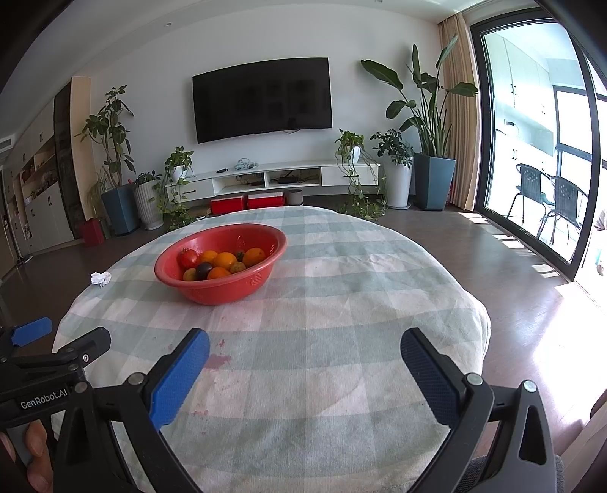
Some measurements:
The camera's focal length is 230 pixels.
point 349,417 depth (centimetres) ... 15.9
point 320,195 depth (centimetres) ... 242.5
point 340,250 depth (centimetres) ... 41.4
point 417,308 depth (centimetres) ... 26.4
point 156,373 depth (centimetres) ... 6.7
